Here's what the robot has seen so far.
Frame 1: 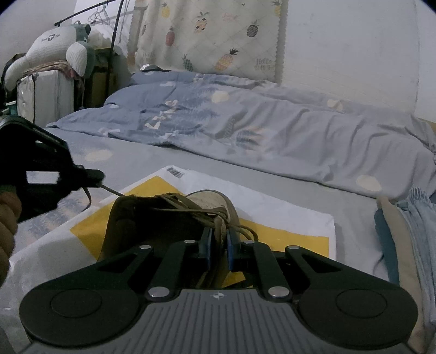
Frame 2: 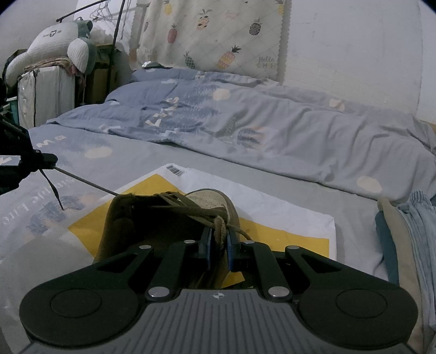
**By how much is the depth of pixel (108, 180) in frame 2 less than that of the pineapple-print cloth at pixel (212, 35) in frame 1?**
69.5 centimetres

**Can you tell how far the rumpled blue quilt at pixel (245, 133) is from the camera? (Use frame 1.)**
70.4 centimetres

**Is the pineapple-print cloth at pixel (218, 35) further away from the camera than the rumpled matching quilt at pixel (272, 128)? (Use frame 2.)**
Yes

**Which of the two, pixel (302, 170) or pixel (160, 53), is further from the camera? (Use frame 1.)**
Pixel (160, 53)

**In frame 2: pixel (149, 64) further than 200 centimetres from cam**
No

